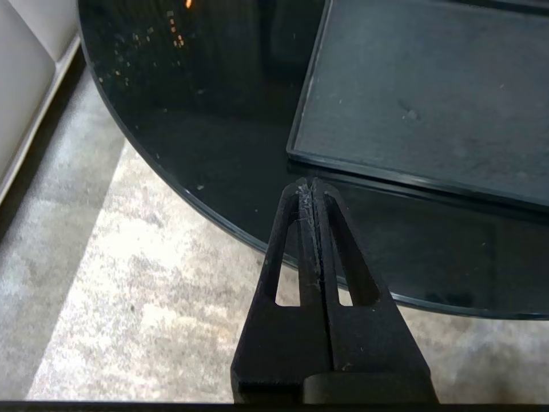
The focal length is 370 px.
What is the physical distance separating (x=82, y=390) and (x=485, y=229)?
28.50 inches

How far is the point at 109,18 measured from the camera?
1.364ft

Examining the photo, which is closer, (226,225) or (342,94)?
(226,225)

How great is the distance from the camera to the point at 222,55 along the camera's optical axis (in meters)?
0.40

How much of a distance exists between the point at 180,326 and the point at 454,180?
573 millimetres

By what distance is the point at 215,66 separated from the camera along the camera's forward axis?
0.39 m

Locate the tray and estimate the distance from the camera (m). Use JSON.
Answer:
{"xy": [472, 97], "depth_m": 0.360}

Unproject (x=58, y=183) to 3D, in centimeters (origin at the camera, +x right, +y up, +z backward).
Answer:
(-49.0, 5.1, -83.8)

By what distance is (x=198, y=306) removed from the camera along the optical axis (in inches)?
28.45

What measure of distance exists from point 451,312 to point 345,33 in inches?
11.64

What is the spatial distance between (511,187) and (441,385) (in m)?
0.48

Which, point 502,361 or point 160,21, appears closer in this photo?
point 160,21

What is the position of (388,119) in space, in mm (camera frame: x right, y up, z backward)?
(107, 83, -353)

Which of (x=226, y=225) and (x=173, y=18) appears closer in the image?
(x=226, y=225)

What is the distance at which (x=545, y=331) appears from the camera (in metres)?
0.68

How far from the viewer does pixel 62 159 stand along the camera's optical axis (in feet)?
2.83

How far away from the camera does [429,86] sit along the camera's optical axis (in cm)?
36.7

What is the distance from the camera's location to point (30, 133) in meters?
0.75
